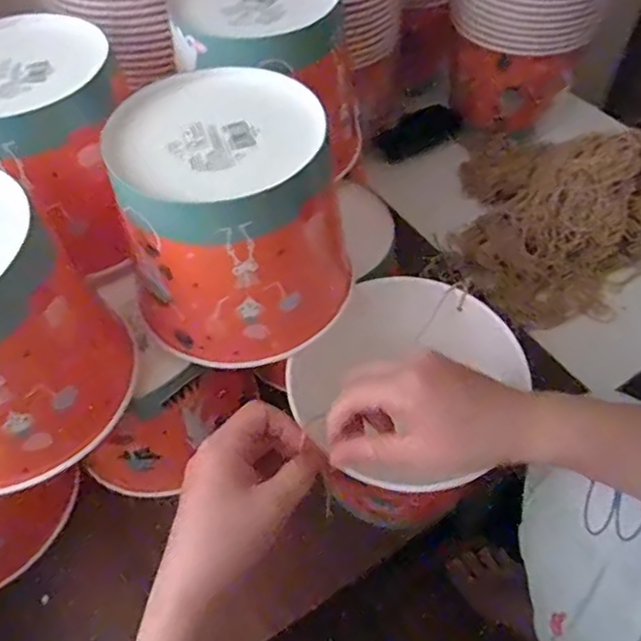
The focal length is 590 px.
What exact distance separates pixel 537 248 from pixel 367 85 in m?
0.301

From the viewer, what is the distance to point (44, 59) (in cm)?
41.6

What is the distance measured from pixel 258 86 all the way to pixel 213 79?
3.0 centimetres

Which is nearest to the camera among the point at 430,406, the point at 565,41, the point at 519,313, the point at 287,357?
the point at 430,406

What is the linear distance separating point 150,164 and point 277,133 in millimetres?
77

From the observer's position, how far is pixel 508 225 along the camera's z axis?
626mm

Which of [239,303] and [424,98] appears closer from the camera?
[239,303]

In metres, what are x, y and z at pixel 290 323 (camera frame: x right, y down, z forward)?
(-0.020, 0.002, 0.400)

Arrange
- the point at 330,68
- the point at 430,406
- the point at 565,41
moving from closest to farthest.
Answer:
the point at 430,406
the point at 330,68
the point at 565,41

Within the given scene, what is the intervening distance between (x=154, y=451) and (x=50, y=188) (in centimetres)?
20.5

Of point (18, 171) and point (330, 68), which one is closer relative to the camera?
point (18, 171)

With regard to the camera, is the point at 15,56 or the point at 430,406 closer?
the point at 430,406

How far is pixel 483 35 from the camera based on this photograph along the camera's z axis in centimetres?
71.4

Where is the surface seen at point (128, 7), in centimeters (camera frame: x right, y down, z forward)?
(-15.7, -25.6, 47.8)

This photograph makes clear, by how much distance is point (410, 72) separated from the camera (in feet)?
2.371

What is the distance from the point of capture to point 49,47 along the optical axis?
418mm

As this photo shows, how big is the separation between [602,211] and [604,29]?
223 millimetres

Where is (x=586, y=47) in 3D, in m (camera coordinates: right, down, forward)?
(0.313, -0.322, 0.690)

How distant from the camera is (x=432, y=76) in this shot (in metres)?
0.720

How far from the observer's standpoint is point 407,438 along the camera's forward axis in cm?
31.8

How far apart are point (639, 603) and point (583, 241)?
14.37 inches

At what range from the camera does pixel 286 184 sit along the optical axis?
1.053 feet

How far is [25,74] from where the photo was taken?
407mm
